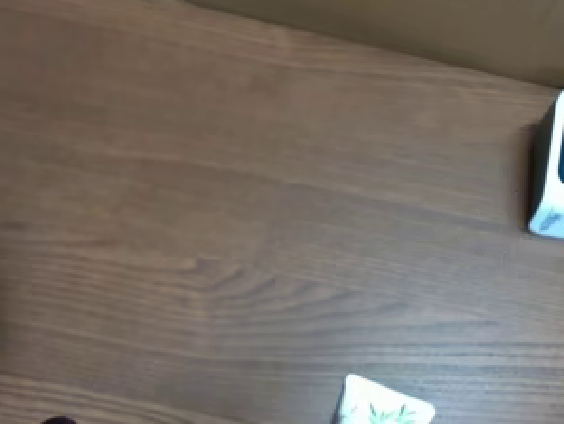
Report the depth value at the point at (95, 16).
A. 0.655 meters
B. 0.299 meters
C. 0.136 meters
A
the depth at the point at (122, 346)?
A. 0.533 meters
B. 1.154 meters
A
Work out how far the point at (71, 29) is from the camera's viewpoint.
A. 1.564 meters
B. 0.649 meters
C. 1.008 meters
D. 0.418 meters
B
Say the depth of the point at (447, 198).
A. 0.567 meters
B. 0.261 meters
A
What depth would a depth sensor at the camera report for the point at (394, 52)?
A. 1.224 meters
B. 0.630 meters
B
Depth to the point at (329, 204), please.
A. 1.111 meters
B. 0.571 meters
B
